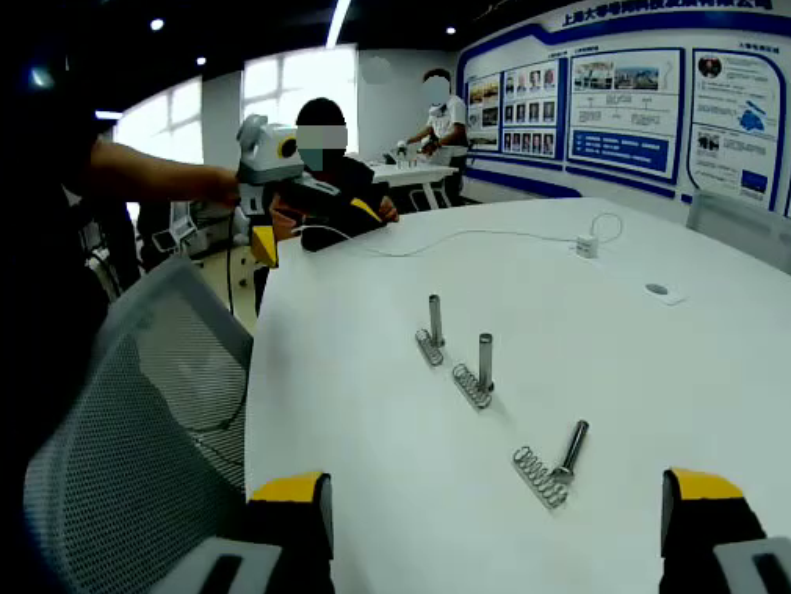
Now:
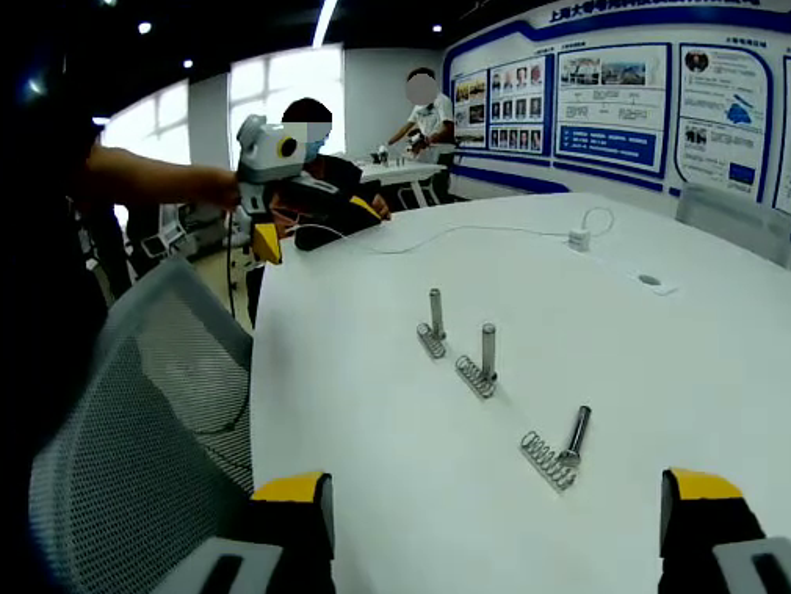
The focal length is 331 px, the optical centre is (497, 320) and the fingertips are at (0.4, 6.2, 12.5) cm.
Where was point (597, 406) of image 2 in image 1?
[595, 420]
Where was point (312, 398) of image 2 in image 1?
[308, 402]
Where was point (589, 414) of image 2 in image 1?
[586, 428]
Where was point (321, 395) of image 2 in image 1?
[318, 399]
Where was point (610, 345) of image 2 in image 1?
[612, 356]
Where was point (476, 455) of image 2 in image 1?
[469, 467]
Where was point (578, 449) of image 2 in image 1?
[573, 464]
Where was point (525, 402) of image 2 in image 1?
[521, 412]
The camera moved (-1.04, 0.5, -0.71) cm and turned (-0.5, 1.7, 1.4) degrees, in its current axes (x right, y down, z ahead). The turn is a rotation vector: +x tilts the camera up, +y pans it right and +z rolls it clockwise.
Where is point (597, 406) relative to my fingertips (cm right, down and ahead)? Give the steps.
In image 1: (595, 420)
Lens distortion: small
Without the rotation = (595, 420) rotated by (0.5, -1.7, -1.4) degrees = (587, 414)
Parallax in x = 587 - 597 = -10 px
Pixels from centre = 587 - 497 = 90 px
Depth = (focal length · move right - pixels from centre · move ahead) / parallax = (331 · (-1.04) - 90 · (-0.71)) / (-10) = (-344.24 - (-63.9)) / (-10) = -280.34 / (-10) = 28.0 cm
Right of the camera ≈ 9.0 cm
Down from the camera ≈ 7.8 cm
From the fingertips = (right, down, depth) - fingertips = (9.0, 7.8, 28.0) - (0.4, 6.2, 12.5) = (8.6, 1.6, 15.5) cm
Between the fingers? no
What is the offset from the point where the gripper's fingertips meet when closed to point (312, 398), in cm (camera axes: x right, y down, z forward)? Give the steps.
In image 1: (308, 402)
Lens distortion: too large to triangulate
Depth by eye ≈ 27.5 cm
Right of the camera ≈ -17.7 cm
Down from the camera ≈ 7.5 cm
From the fingertips = (right, down, depth) - fingertips = (-17.7, 7.5, 27.5) - (0.4, 6.2, 12.5) = (-18.1, 1.3, 15.0) cm
Between the fingers? no
